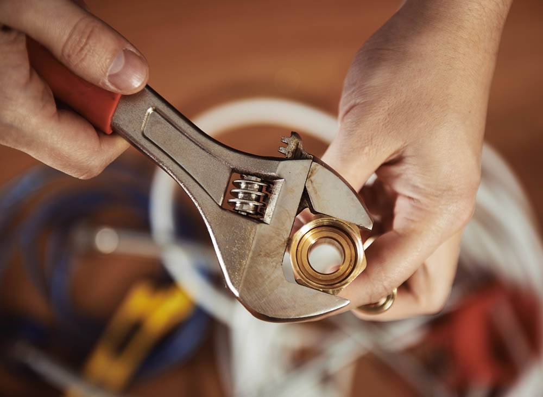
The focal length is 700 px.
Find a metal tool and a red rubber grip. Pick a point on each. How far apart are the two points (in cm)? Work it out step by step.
Metal tool: pixel (225, 189), depth ≈ 28.6 cm
Red rubber grip: pixel (73, 88), depth ≈ 29.3 cm
Offset in the image plane ≈ 7.7 cm
Depth offset = 29.3 - 28.6 = 0.7 cm
Total distance = √(offset in the image plane² + depth offset²) = √(7.7² + 0.7²) = 7.7 cm
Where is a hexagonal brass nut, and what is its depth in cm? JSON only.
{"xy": [329, 236], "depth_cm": 27.7}
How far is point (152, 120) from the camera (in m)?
0.287
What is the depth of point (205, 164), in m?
0.286
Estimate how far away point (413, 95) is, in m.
0.298
